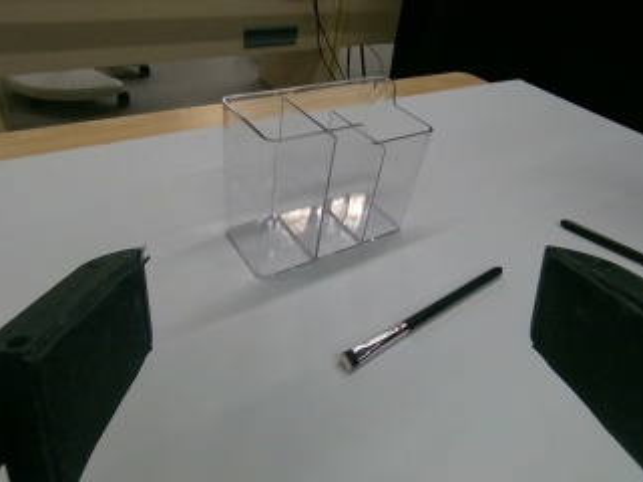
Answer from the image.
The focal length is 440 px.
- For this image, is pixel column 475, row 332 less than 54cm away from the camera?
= yep
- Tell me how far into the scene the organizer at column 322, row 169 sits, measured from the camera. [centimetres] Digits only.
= 25.2
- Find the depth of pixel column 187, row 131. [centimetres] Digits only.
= 42.4
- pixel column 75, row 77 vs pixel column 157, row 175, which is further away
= pixel column 75, row 77
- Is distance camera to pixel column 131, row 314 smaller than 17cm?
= yep
